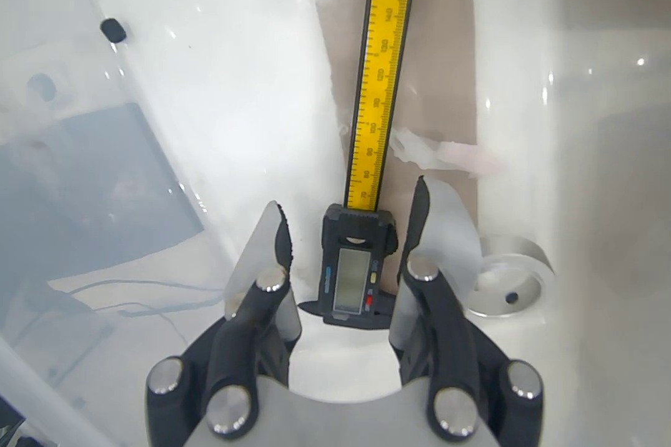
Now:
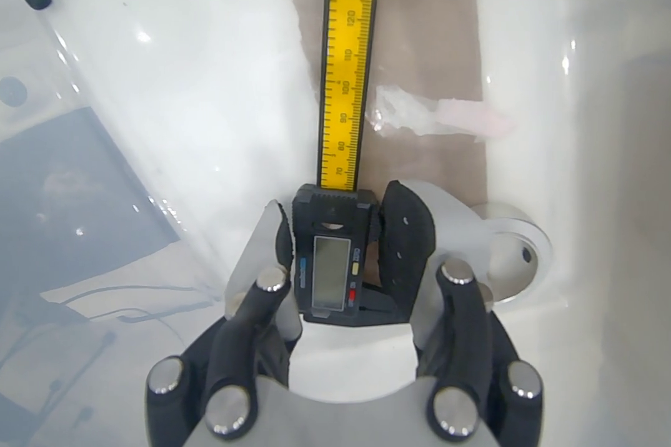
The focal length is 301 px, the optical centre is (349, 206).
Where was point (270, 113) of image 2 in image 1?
[300, 142]
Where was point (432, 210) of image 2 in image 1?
moved
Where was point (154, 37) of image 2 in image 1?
[210, 73]
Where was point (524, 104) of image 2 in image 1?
[512, 149]
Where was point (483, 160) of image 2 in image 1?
[475, 193]
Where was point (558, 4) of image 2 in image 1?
[543, 72]
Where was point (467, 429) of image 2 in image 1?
on the gripper
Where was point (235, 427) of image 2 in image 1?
on the gripper
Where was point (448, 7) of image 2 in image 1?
[453, 70]
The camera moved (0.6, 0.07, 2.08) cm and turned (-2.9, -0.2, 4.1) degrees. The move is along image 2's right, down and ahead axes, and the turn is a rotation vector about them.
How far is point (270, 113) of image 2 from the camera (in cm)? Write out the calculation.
In image 1: (300, 142)
Lens distortion: small
With the camera's turn undone = (300, 142) rotated by (2.9, 0.2, -4.1) degrees = (295, 130)
Shift in x = 295 - 270 = 25 px
Pixels from centre = 295 - 349 = -54 px
Depth = (focal length * move right - pixels from centre * move ahead) / shift = (301 * 0.6 - (-54) * 2.08) / 25 = (180.6 - (-112.32)) / 25 = 292.92 / 25 = 11.7 cm
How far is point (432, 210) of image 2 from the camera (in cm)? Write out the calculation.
In image 1: it moved, so can't triangulate
Estimated depth ≈ 9.5 cm
